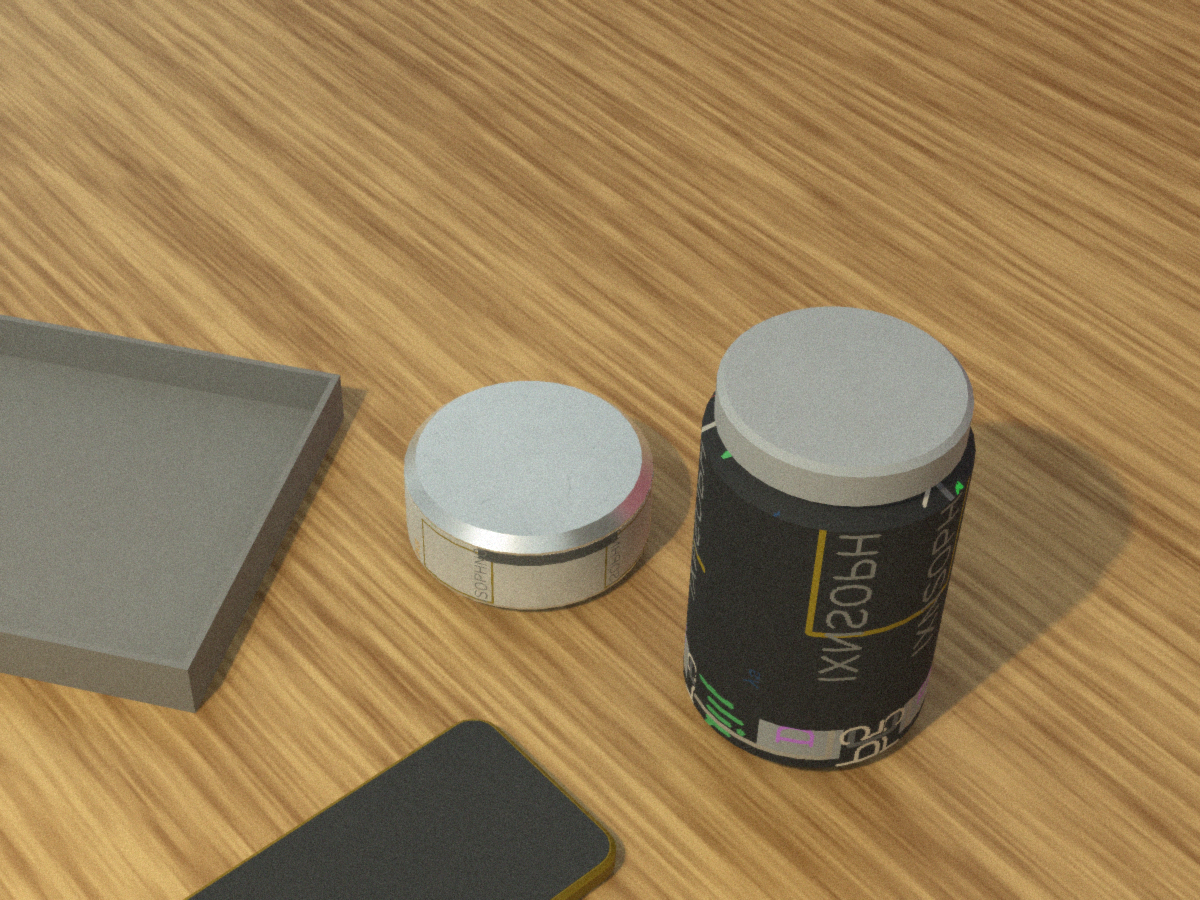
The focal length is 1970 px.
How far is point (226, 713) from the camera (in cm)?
62.8
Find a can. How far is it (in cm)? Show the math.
Pixel: (528, 494)
Opposite edges: (405, 495), (651, 495)
Size in the image = 651 − 405 = 246 px
Actual size ≈ 8.2 cm
Distance from the camera = focal length × actual size / size in the image = 1970 × 8.2 / 246 = 65.7 cm
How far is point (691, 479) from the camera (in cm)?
71.1
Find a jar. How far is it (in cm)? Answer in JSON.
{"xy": [825, 533], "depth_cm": 54.0}
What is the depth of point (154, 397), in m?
0.733
